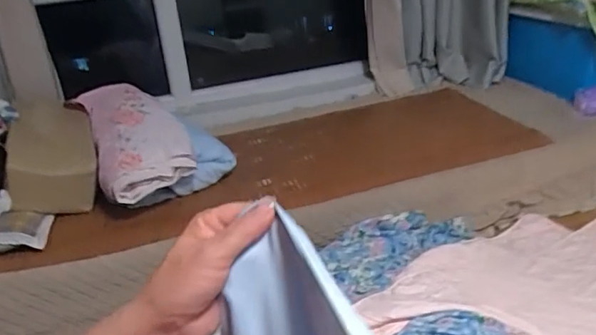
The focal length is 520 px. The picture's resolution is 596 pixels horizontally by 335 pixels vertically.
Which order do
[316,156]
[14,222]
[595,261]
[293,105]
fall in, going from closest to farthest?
[14,222], [595,261], [316,156], [293,105]

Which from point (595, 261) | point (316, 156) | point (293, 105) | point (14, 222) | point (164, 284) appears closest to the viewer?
point (164, 284)

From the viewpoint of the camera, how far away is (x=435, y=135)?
171.5 cm

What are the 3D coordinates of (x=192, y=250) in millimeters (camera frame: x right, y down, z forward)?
(-75, 59, 369)

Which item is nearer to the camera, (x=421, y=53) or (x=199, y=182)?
(x=199, y=182)

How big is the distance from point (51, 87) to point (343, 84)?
1059 mm

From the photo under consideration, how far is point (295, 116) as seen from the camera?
1.893 meters

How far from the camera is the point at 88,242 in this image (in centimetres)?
139.9

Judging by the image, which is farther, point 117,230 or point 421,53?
point 421,53

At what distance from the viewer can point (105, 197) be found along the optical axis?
1.394 m

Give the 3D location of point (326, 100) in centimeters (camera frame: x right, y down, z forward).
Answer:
(11.1, -26.0, 199.9)

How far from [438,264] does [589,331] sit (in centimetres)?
38.5

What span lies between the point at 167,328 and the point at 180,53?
178.0 centimetres

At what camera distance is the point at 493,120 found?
5.405ft

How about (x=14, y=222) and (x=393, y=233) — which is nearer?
(x=14, y=222)

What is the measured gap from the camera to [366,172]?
5.408 feet

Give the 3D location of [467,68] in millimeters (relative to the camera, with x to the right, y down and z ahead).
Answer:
(675, -394, 2069)

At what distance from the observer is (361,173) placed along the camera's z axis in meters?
1.650

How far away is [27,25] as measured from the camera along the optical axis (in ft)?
5.532

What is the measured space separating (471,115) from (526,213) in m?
0.356

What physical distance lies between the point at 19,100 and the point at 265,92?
0.878 m

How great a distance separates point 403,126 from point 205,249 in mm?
1454

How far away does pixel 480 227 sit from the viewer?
155.3cm
